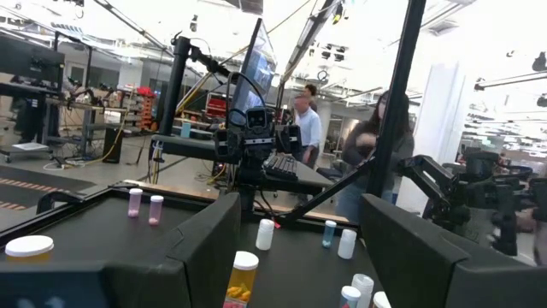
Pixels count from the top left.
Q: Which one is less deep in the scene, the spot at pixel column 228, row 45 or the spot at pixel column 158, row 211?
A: the spot at pixel column 158, row 211
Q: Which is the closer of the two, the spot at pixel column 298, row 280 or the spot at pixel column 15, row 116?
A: the spot at pixel column 298, row 280
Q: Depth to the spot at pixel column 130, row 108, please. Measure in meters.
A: 4.21 m
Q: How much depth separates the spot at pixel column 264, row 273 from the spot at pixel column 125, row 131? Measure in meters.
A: 3.67 m
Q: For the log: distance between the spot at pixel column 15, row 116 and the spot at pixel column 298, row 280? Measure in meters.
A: 4.28 m
